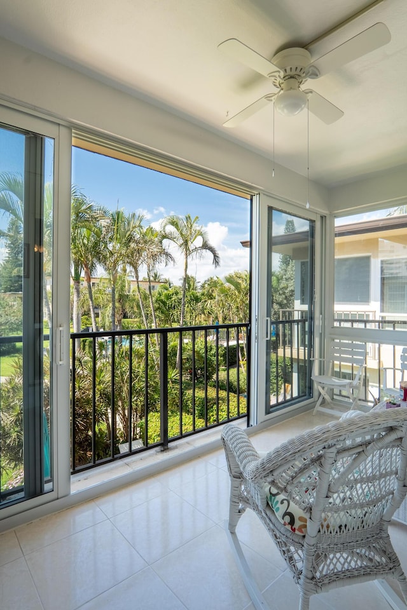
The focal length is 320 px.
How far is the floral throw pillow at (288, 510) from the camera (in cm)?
115.3
